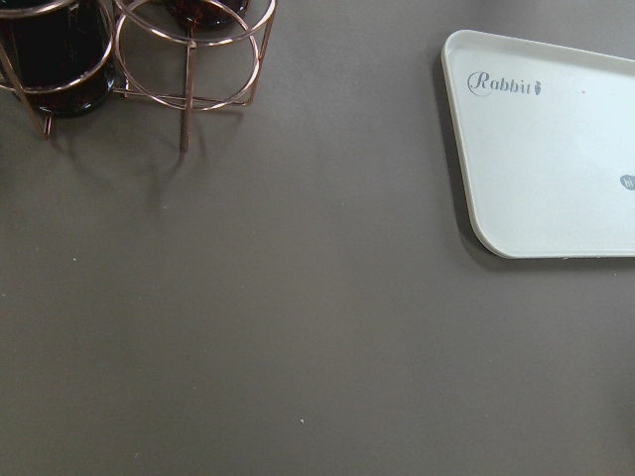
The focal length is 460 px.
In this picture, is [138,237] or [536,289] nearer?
[138,237]

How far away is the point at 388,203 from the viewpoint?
36.9cm

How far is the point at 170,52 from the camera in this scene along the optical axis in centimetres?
35.0

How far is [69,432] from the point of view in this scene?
262 millimetres

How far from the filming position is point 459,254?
375mm

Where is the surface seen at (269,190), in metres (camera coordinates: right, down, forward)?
(-0.036, -0.037, 0.341)

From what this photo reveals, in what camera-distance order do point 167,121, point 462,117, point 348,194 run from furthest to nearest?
point 462,117 > point 348,194 > point 167,121

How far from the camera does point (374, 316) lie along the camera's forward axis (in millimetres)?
338

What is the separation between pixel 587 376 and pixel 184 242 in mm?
338

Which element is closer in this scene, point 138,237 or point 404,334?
point 138,237

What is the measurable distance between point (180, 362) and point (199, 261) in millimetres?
67

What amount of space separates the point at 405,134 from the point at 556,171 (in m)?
0.156

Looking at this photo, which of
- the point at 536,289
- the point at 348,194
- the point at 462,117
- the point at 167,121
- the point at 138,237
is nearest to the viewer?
the point at 138,237

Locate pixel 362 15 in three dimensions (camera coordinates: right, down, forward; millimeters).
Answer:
(40, -204, 418)

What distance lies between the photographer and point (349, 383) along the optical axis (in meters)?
0.318

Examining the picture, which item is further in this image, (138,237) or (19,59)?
(138,237)

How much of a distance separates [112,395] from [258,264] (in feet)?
0.396

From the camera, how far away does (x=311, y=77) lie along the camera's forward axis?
0.381 m

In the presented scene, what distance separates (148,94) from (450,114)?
256 mm

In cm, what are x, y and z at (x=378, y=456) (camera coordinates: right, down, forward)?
(4.1, 14.5, 31.0)

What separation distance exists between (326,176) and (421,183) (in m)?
0.082

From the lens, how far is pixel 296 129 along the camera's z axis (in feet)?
1.191

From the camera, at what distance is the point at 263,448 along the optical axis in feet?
0.952
